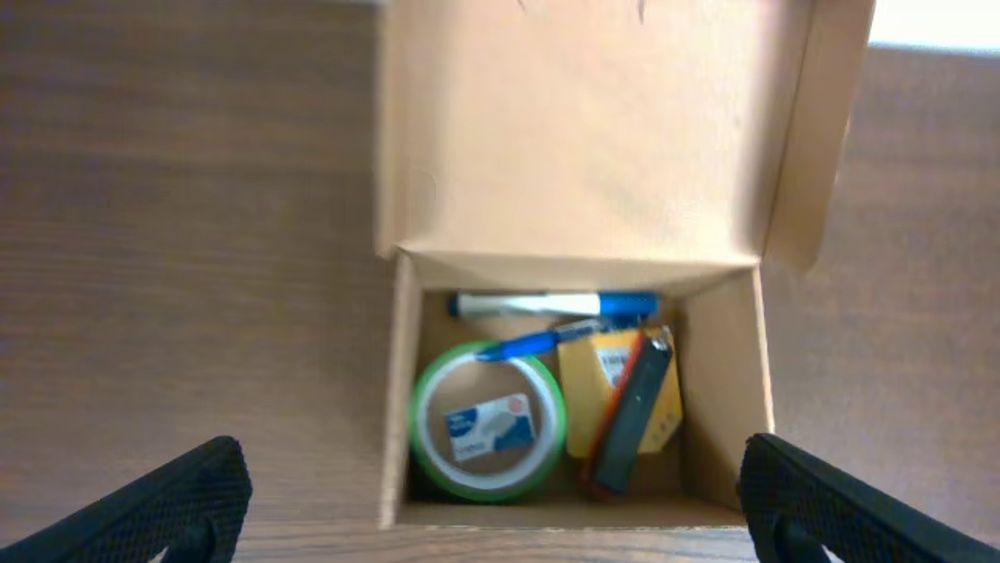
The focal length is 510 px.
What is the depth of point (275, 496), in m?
0.323
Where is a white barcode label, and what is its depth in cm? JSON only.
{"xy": [613, 357], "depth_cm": 34.1}
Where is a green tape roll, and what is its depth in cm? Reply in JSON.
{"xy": [497, 487], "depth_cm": 28.6}
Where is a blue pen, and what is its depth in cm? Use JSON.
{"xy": [539, 343], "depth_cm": 31.3}
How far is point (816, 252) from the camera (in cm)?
23.8
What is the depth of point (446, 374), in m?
0.306
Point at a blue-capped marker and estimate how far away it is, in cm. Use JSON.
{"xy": [596, 304], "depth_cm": 33.8}
